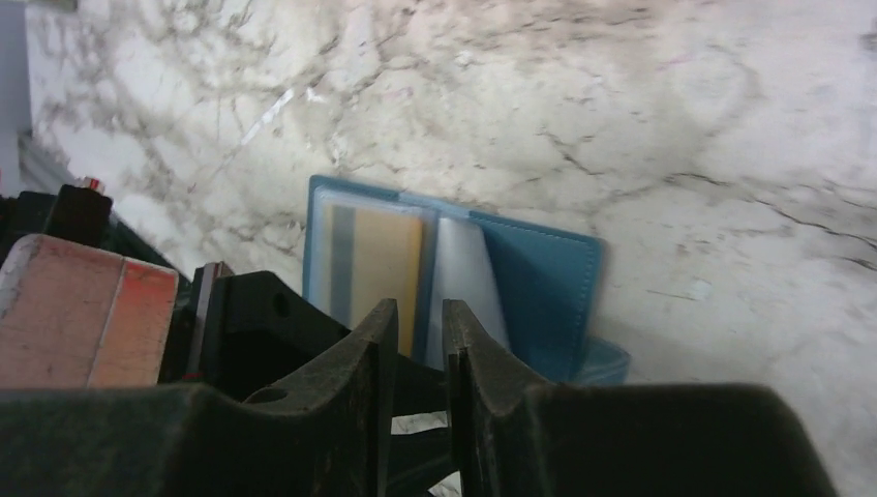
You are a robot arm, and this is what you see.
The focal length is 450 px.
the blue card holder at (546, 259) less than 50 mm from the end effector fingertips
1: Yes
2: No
2
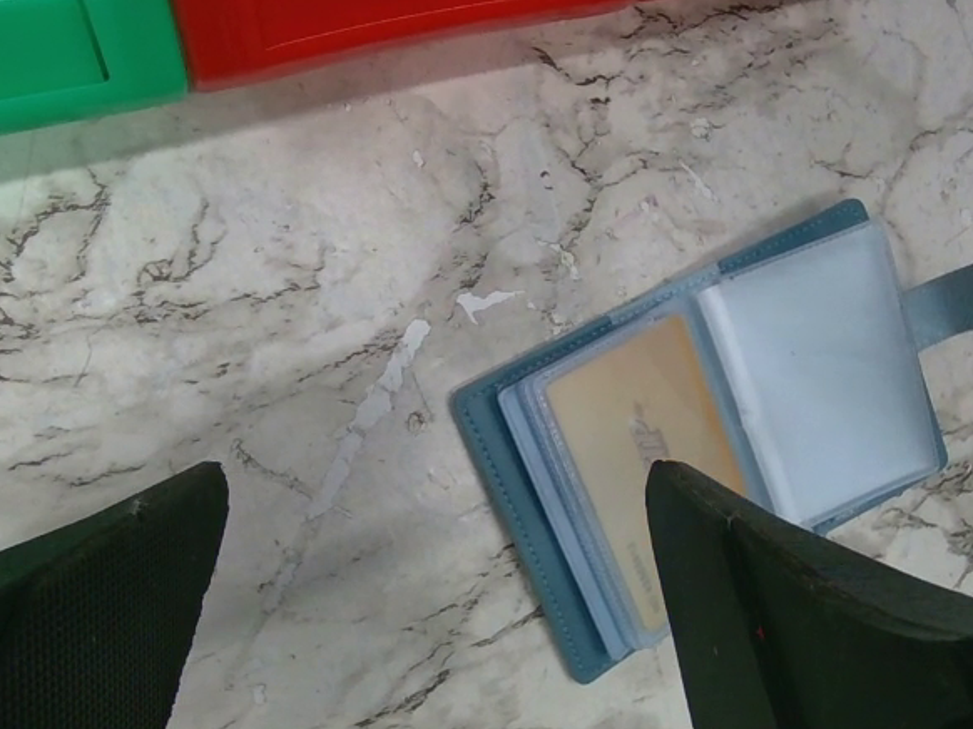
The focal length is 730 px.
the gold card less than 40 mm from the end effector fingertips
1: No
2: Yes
1
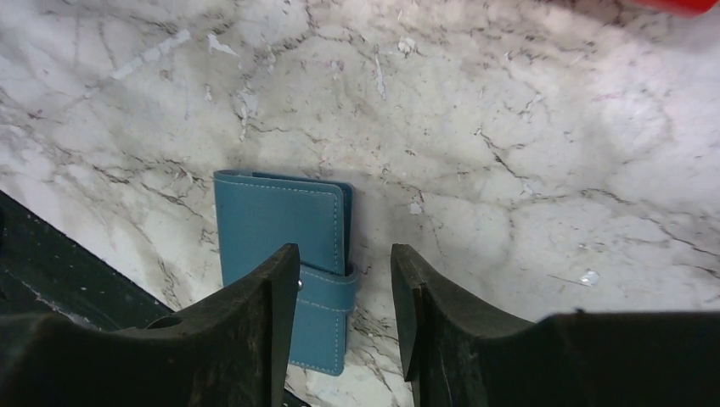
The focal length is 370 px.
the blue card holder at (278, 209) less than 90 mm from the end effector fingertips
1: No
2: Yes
2
